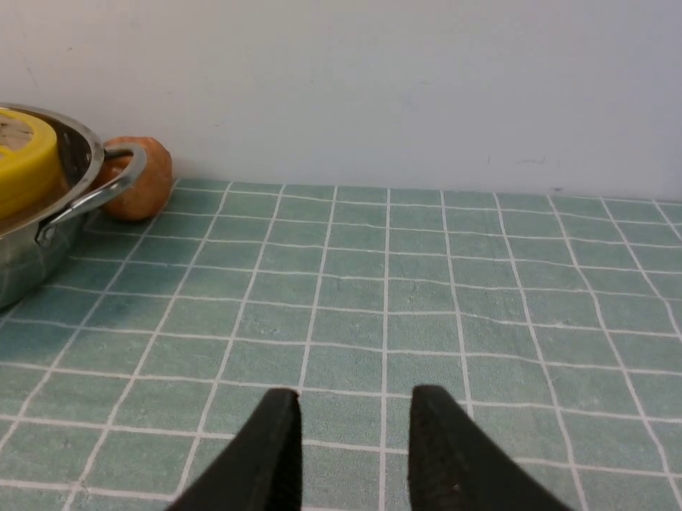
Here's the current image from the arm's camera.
Can you measure the surface at (373,363) to the surface at (558,69) (centimeters)? Answer in JSON.
=> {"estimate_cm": 28.3}
What's the spatial distance between the surface at (415,341) and the surface at (289,265) (centimeters)? Answer in JSON.
=> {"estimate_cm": 11.9}
Distance of the surface at (558,69) from the lens (centimeters)? Answer in JSON.
=> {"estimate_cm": 50.0}
